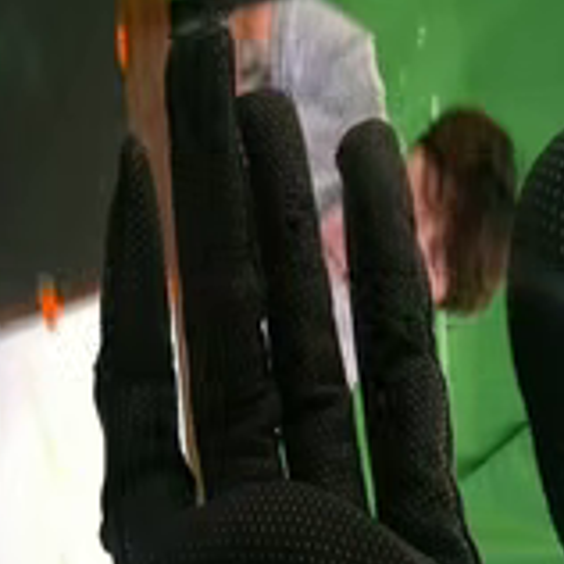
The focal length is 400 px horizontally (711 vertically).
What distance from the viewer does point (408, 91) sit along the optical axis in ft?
3.81

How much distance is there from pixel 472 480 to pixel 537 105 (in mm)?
679

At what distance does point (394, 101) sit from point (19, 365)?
3.644ft

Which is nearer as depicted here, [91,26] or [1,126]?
[1,126]

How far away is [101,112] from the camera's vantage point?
30.5cm

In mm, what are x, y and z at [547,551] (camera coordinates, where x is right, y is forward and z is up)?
(892, 1298, -508)

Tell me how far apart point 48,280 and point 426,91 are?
1113 millimetres

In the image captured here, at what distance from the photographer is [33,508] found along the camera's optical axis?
21.3cm

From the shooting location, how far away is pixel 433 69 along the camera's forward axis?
1.15 m

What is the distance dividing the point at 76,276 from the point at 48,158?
4.5 centimetres

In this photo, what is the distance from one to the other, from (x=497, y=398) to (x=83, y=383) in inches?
52.13

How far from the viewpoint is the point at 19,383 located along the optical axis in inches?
8.27

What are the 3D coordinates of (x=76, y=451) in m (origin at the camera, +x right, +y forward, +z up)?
(-0.128, 0.250, -0.060)

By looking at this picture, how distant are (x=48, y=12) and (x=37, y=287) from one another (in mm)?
97

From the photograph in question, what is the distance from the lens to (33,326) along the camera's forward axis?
22.3 centimetres

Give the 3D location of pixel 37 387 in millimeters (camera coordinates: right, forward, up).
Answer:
(-135, 222, -33)

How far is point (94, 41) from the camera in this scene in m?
0.30

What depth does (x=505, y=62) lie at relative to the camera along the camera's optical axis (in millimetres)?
1156

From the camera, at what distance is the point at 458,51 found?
3.715 feet
